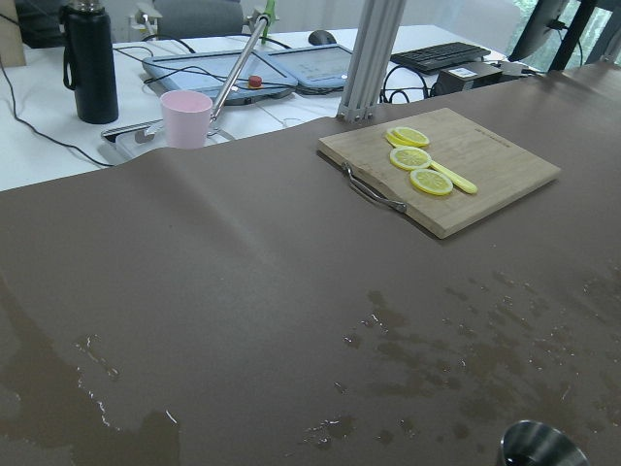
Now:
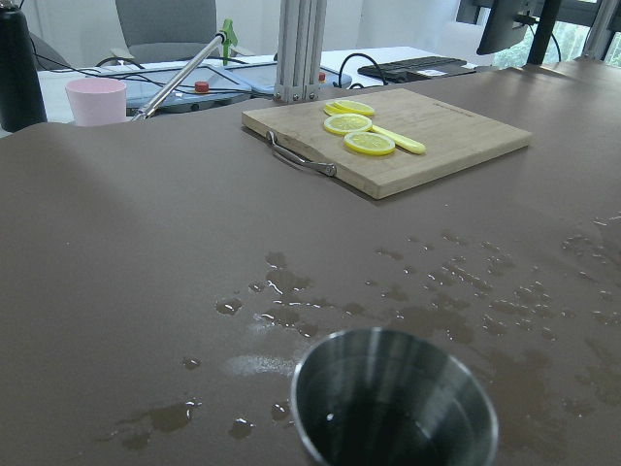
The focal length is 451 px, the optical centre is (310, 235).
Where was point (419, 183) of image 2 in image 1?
[472, 222]
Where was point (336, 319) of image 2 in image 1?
[429, 354]
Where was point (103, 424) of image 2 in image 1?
[299, 431]
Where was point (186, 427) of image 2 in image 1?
[351, 435]
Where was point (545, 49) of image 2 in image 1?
[570, 55]
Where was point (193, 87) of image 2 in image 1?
[247, 81]
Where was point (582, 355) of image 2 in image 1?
[597, 387]
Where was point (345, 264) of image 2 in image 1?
[427, 304]
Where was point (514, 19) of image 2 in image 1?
[546, 25]
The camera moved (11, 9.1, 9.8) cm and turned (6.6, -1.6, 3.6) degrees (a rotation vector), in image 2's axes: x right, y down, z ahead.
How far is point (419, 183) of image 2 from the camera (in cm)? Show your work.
In image 1: (472, 222)
Lens distortion: small
Without the rotation = (472, 222) rotated by (-6.6, 1.6, -3.6) degrees = (487, 263)
Disparity in y = 263 - 183 = 80 px
Pixels from centre = 263 - 235 = 28 px
Depth = (focal length * move down - pixels from centre * move ahead) / disparity = (451 * 9.1 - 28 * 9.8) / 80 = (4104.1 - 274.4) / 80 = 3829.7 / 80 = 47.9 cm
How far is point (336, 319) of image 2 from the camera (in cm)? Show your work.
In image 1: (429, 354)
Lens distortion: small
Without the rotation = (429, 354) rotated by (-6.6, 1.6, -3.6) degrees = (457, 404)
Disparity in x = 457 - 336 = 121 px
Pixels from centre = 457 - 310 = 147 px
Depth = (focal length * move right - pixels from centre * move ahead) / disparity = (451 * 11 - 147 * 9.8) / 121 = (4961 - 1440.6) / 121 = 3520.4 / 121 = 29.1 cm
